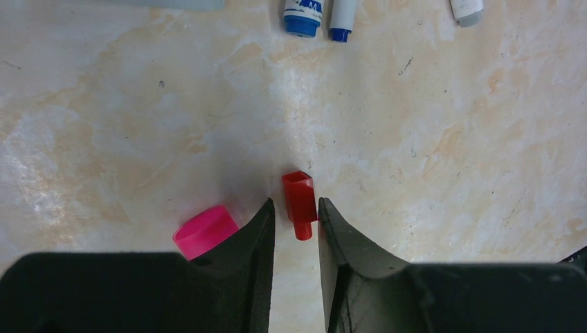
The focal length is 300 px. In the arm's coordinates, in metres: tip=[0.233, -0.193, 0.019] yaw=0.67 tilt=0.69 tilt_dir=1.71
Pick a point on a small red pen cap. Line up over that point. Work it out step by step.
Small red pen cap: pixel (299, 199)
Where the gripper would land: (298, 205)
Gap right in the picture ≈ -0.001 m
Gap up in the picture ≈ 0.003 m
Picture right, in the arm's axes = (cos(yaw), sin(yaw)) = (cos(0.67), sin(0.67)) = (0.784, 0.621)
Picture up, in the arm's axes = (-sin(yaw), cos(yaw)) = (-0.621, 0.784)
Move = gap right · picture right + gap up · picture up = -0.001 · (0.784, 0.621) + 0.003 · (-0.621, 0.784) = (-0.003, 0.002) m
Target = tip + move = (0.233, -0.193) + (-0.003, 0.002) = (0.230, -0.191) m
Distance to move = √((-0.003)² + 0.002²) = 0.004 m
Lined up before the move (within 0.02 m)? 0.004 < 0.02, so yes
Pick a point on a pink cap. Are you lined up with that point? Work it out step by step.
Pink cap: pixel (205, 231)
Where the gripper would land: (298, 205)
Gap right in the picture ≈ -0.045 m
Gap up in the picture ≈ -0.004 m
Picture right, in the arm's axes = (cos(yaw), sin(yaw)) = (cos(0.67), sin(0.67)) = (0.784, 0.621)
Picture up, in the arm's axes = (-sin(yaw), cos(yaw)) = (-0.621, 0.784)
Move = gap right · picture right + gap up · picture up = -0.045 · (0.784, 0.621) + (-0.004) · (-0.621, 0.784) = (-0.033, -0.031) m
Target = tip + move = (0.233, -0.193) + (-0.033, -0.031) = (0.200, -0.224) m
Distance to move = √((-0.033)² + (-0.031)²) = 0.045 m
Lined up (within 0.02 m)? 0.045 ≥ 0.02, so no
